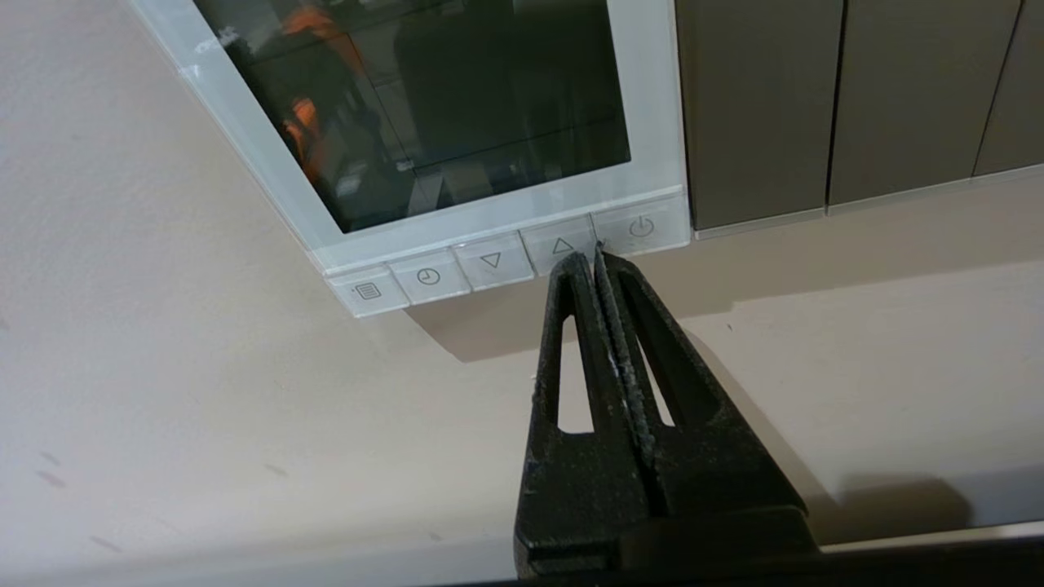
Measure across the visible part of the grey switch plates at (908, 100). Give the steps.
Real size: about 2.9 cm
Endpoints: (839, 94), (992, 108)
Size in pixels = sqrt((992 - 839)^2 + (108 - 94)^2) = 154 px
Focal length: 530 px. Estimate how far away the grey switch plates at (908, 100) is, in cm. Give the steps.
Distance from the camera = focal length * real size / size in pixels = 530 * 2.9 / 154 = 10.0 cm
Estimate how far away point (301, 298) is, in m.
0.149
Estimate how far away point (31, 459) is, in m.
0.205
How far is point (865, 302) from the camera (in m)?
0.156
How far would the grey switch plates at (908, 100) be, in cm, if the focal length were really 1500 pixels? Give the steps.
Distance from the camera = focal length * real size / size in pixels = 1500 * 2.9 / 154 = 28.2 cm
